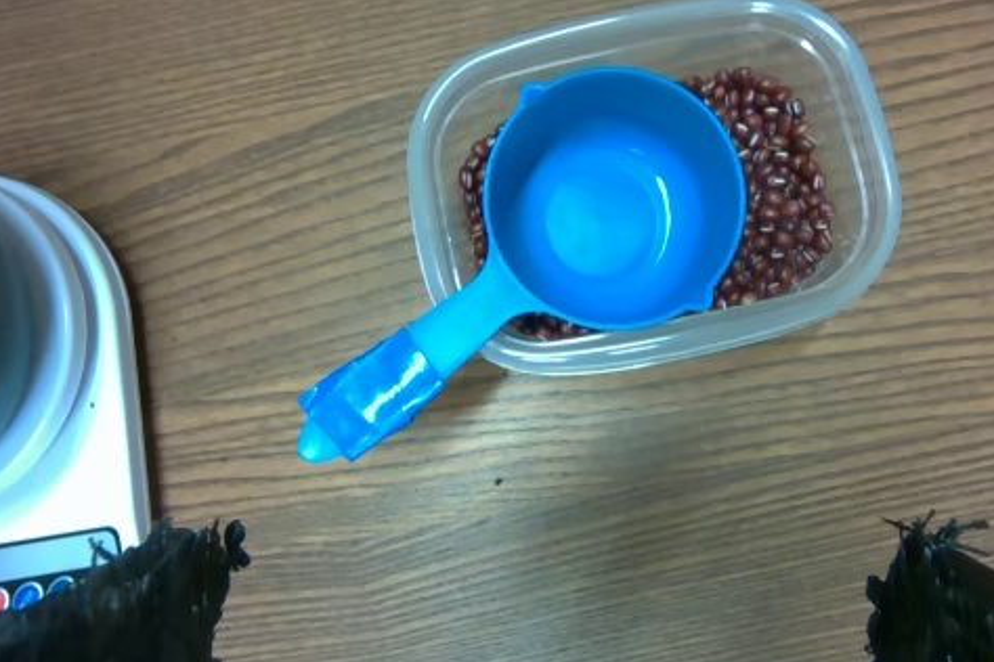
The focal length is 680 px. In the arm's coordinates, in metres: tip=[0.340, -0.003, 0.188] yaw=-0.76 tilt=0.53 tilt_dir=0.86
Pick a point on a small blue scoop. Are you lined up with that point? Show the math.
Small blue scoop: pixel (615, 206)
Where the gripper would land: (575, 451)
Gap right in the picture ~ 0.015 m
Gap up in the picture ~ 0.096 m
Picture right, in the arm's axes = (cos(yaw), sin(yaw)) = (cos(-0.76), sin(-0.76)) = (0.725, -0.689)
Picture up, in the arm's axes = (-sin(yaw), cos(yaw)) = (0.689, 0.725)
Move = gap right * picture right + gap up * picture up = 0.015 * (0.725, -0.689) + 0.096 * (0.689, 0.725) = (0.077, 0.059) m
Goal = tip + move = (0.340, -0.003) + (0.077, 0.059) = (0.417, 0.056) m
Length of the move = sqrt(0.077**2 + 0.059**2) = 0.097 m
Lined up (within 0.02 m)? 0.097 >= 0.02, so no
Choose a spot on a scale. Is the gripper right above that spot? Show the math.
Scale: pixel (1, 543)
Where the gripper would land: (575, 451)
Gap right in the picture ~ -0.235 m
Gap up in the picture ~ -0.040 m
Picture right, in the arm's axes = (cos(yaw), sin(yaw)) = (cos(-0.76), sin(-0.76)) = (0.725, -0.689)
Picture up, in the arm's axes = (-sin(yaw), cos(yaw)) = (0.689, 0.725)
Move = gap right * picture right + gap up * picture up = -0.235 * (0.725, -0.689) + (-0.040) * (0.689, 0.725) = (-0.198, 0.133) m
Goal = tip + move = (0.340, -0.003) + (-0.198, 0.133) = (0.142, 0.130) m
Length of the move = sqrt((-0.198)**2 + 0.133**2) = 0.239 m
Lined up (within 0.02 m)? 0.239 >= 0.02, so no
